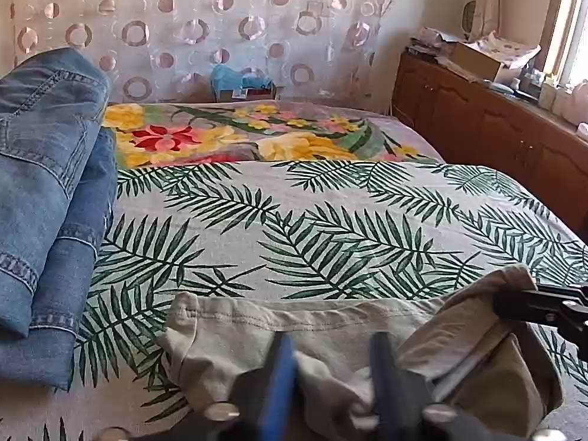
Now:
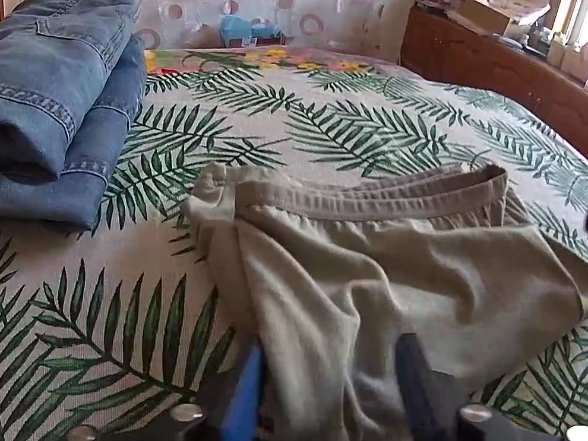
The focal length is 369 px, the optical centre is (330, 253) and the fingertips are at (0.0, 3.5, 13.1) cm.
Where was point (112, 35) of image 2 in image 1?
[72, 151]
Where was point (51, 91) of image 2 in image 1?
[7, 244]
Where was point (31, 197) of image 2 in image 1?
[3, 362]
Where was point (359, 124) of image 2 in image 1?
[338, 239]
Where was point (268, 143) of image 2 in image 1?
[240, 274]
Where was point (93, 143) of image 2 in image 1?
[58, 290]
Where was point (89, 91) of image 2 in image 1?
[48, 232]
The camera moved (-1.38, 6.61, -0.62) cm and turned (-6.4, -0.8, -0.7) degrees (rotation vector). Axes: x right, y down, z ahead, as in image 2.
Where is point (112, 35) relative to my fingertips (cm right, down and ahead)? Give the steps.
Same point in image 1: (72, 151)
Lens distortion: too large to triangulate
Estimated depth ≈ 20.2 cm
Right of the camera ≈ -16.2 cm
Down from the camera ≈ -16.2 cm
From the fingertips = (right, down, depth) − fingertips = (-16.2, -16.2, 20.2) − (0.0, 3.5, 13.1) = (-16.2, -19.7, 7.1) cm
Between the fingers? no
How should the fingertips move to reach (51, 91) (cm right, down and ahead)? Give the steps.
Same point in image 1: (7, 244)
Lens distortion: too large to triangulate
Estimated depth ≈ 14.2 cm
Right of the camera ≈ -15.1 cm
Down from the camera ≈ -8.8 cm
From the fingertips = (right, down, depth) − fingertips = (-15.1, -8.8, 14.2) − (0.0, 3.5, 13.1) = (-15.1, -12.3, 1.1) cm
Between the fingers? no
